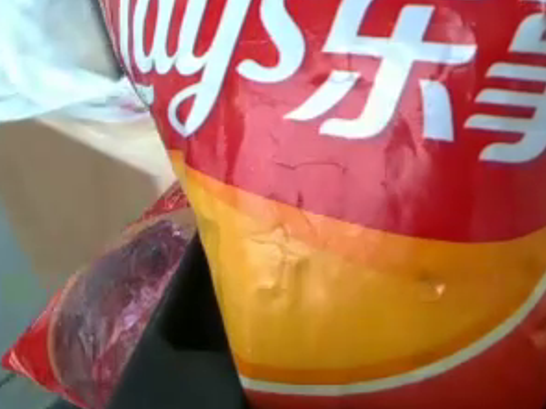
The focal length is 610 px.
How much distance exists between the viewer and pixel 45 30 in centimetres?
60.6

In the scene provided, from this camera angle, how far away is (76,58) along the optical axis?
0.636 metres

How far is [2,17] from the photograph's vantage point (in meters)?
0.579

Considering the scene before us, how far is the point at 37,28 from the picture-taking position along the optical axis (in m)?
0.601

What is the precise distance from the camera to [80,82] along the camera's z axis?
1.839 feet

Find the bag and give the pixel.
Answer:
(384, 137)
